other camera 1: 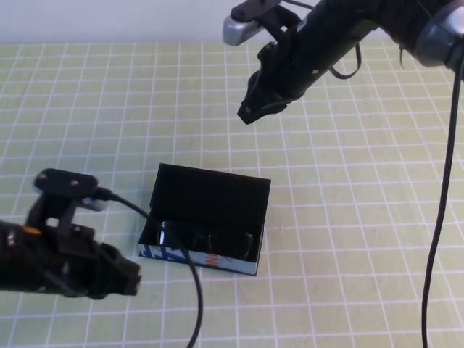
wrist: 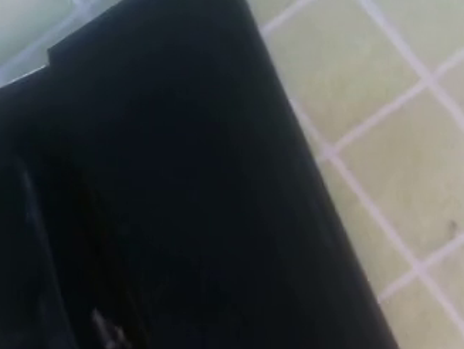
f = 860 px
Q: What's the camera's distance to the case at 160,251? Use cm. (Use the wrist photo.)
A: 26cm
